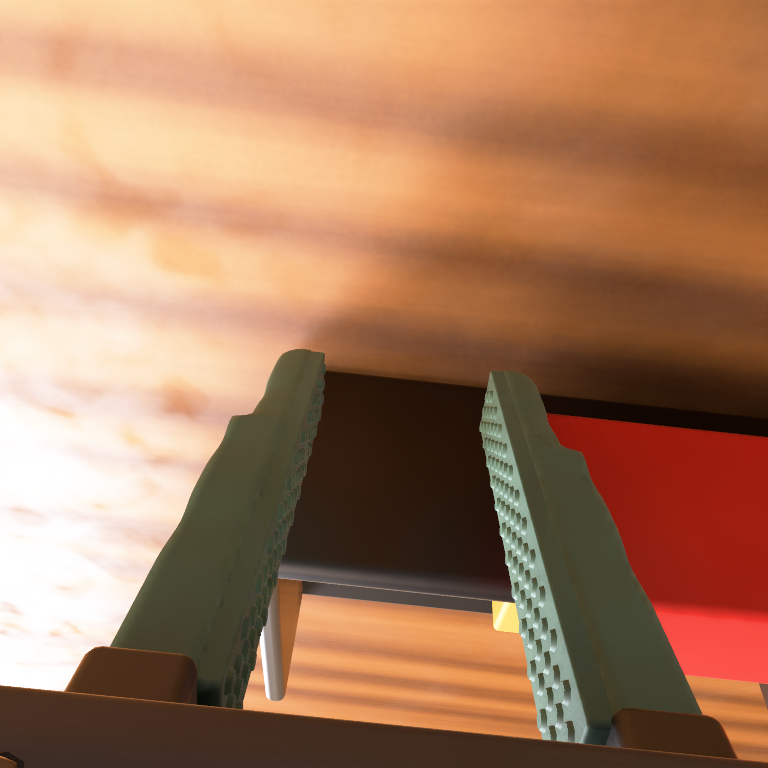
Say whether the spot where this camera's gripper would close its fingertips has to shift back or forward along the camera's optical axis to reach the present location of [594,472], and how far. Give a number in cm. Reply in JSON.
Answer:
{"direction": "back", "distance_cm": 1.9}

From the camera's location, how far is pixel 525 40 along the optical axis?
0.139 meters

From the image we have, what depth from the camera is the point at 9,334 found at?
21.0 centimetres

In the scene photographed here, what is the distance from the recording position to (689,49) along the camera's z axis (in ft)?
0.453

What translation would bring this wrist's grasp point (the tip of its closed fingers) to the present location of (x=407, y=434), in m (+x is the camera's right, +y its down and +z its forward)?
(0.002, 0.013, 0.023)

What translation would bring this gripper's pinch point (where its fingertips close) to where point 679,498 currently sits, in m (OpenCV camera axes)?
(0.060, 0.024, -0.022)

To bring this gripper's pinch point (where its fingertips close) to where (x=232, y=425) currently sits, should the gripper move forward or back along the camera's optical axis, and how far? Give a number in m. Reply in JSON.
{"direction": "back", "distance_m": 0.042}

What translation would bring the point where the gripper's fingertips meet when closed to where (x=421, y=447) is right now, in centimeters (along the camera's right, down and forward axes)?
(0.6, 1.7, 2.0)

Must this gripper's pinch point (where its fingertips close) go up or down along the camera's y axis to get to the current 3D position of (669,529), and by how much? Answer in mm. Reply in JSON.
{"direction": "down", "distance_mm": 29}

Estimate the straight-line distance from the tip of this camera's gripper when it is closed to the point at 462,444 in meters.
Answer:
0.032

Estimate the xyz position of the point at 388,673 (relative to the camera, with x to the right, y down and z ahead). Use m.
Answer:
(0.003, 0.165, 0.375)

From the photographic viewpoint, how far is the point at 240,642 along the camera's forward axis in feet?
0.275

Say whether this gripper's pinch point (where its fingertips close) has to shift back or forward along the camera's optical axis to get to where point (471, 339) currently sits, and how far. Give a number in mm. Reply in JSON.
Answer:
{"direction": "forward", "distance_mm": 30}

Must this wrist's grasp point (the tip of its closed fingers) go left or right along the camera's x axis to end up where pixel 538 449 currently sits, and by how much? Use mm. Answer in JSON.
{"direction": "right", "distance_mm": 25}

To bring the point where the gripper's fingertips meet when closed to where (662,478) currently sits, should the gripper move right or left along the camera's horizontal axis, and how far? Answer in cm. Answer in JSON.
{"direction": "right", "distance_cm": 5.8}

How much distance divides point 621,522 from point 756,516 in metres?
0.031

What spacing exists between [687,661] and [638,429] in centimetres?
5.2

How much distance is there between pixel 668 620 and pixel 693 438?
0.159 feet

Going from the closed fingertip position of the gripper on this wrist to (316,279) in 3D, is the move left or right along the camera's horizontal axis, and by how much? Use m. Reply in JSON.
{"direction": "left", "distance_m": 0.024}

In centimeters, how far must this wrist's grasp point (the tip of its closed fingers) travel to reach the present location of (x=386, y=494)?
2.9
